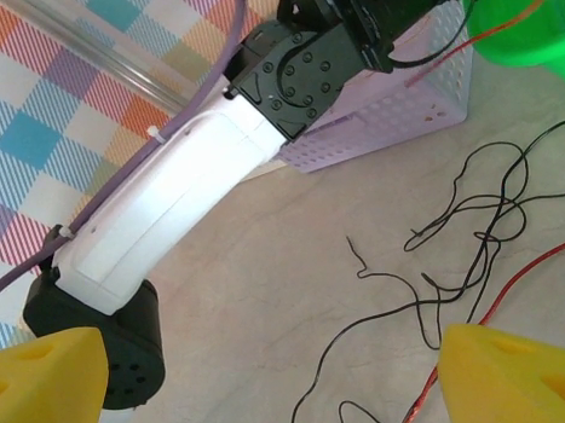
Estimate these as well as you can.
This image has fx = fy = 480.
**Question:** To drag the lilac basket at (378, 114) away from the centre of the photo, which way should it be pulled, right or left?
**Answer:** right

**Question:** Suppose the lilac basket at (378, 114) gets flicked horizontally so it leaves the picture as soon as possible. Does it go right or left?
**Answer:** right

